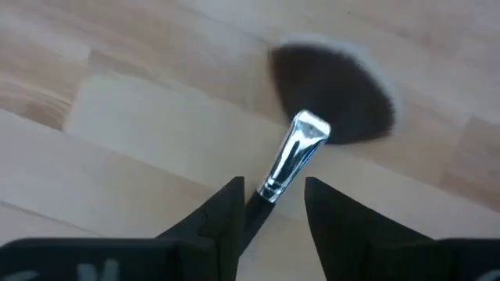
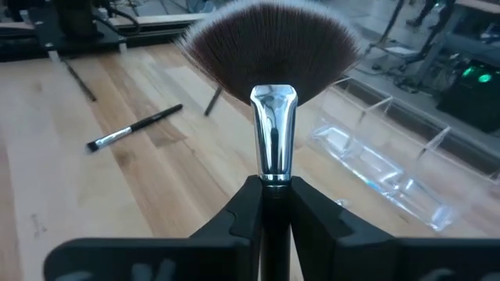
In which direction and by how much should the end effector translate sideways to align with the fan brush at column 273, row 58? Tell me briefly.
0.2 cm to the left.
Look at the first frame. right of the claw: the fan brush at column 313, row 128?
Yes.
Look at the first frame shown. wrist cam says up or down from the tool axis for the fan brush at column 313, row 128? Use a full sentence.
Head up to aim at the fan brush at column 313, row 128.
